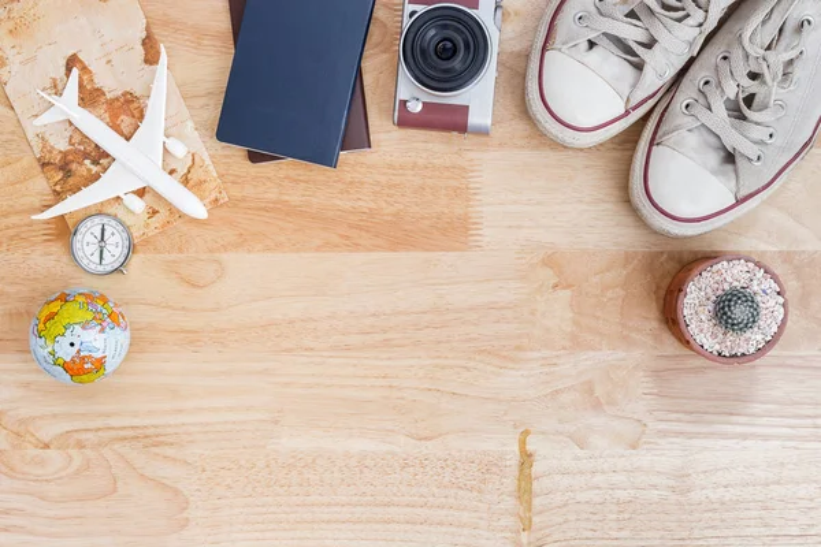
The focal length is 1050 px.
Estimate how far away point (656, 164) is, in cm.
74.1
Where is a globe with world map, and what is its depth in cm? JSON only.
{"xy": [80, 337], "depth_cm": 70.7}
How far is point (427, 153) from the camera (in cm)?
76.9
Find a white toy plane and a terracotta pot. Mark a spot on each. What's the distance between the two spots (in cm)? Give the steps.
White toy plane: at (125, 152), depth ~ 74.8 cm
Terracotta pot: at (679, 309), depth ~ 73.0 cm
Difference in the image plane ~ 40.5 cm
Depth difference = 74.8 - 73.0 = 1.8 cm
Total distance = sqrt(difference in the image plane**2 + depth difference**2) = sqrt(40.5**2 + 1.8**2) = 40.5 cm
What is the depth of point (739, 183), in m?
0.735
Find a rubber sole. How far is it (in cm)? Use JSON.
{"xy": [687, 226], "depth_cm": 73.9}
